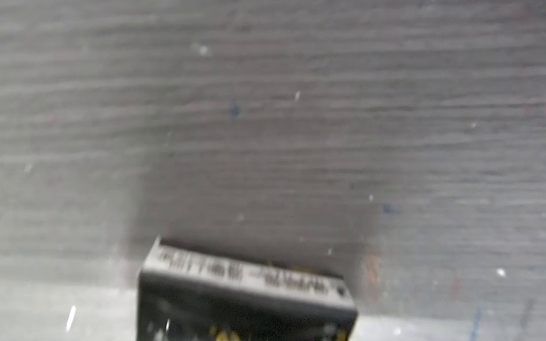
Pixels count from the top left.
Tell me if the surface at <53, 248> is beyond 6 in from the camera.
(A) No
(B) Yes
(A) No
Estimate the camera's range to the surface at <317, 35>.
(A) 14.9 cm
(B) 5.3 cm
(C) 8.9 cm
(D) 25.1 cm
(C) 8.9 cm
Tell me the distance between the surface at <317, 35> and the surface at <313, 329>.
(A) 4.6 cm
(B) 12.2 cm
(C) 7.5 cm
(C) 7.5 cm
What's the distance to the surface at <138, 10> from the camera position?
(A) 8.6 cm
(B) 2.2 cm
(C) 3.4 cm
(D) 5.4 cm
(A) 8.6 cm
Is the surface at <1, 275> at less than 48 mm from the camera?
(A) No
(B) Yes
(A) No
